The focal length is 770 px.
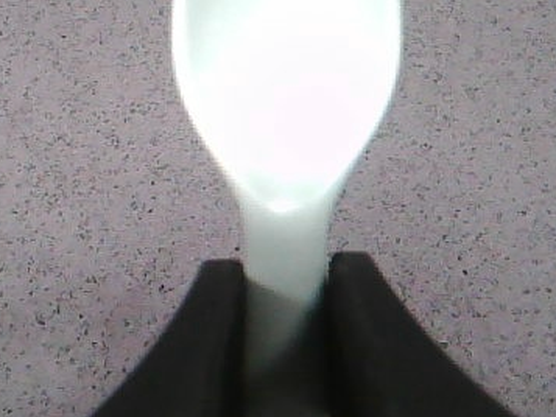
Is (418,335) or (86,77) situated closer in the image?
(418,335)

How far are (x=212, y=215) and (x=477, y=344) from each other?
14.2 cm

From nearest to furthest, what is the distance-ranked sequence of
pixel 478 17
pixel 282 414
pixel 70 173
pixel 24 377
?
pixel 282 414, pixel 24 377, pixel 70 173, pixel 478 17

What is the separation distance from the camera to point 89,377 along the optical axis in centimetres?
36.1

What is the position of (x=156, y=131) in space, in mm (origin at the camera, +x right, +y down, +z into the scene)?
(-64, -40, 402)

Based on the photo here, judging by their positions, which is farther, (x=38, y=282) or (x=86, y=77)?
(x=86, y=77)

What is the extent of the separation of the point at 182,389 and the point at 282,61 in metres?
0.049

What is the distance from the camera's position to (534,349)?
0.379 m

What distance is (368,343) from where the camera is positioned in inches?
3.68

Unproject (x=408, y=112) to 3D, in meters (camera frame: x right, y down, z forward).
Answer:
(0.072, -0.052, 0.416)

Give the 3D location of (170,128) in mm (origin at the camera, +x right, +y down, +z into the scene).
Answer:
(-56, -42, 403)

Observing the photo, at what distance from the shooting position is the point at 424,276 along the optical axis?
1.268 ft

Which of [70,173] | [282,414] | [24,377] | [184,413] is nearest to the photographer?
[184,413]

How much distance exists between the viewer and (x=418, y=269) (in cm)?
38.7

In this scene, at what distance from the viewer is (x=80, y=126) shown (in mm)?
400

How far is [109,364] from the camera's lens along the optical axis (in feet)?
1.191

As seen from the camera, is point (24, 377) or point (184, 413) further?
point (24, 377)

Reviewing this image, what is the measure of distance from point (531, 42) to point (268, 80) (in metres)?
0.365

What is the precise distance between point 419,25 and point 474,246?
0.433 ft

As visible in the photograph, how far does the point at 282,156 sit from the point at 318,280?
19 millimetres

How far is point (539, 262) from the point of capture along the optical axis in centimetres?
39.2

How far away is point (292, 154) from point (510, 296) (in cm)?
30.0

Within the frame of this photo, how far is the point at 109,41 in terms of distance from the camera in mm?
418
